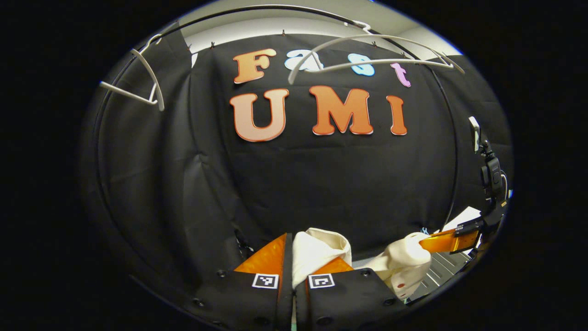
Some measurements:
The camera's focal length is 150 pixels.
Guess how far pixel [245, 169] is from the lens. Use centimetres. A rough figure will do. Reply in plain English.
=> Roughly 75 centimetres from the viewpoint.
Which is the closer of the two, pixel [396, 149] or pixel [201, 224]? Reply in plain English.
=> Pretty sure it's pixel [201, 224].
Is pixel [299, 126] nearer than 100 centimetres to the camera or not? Answer yes or no.
=> Yes.
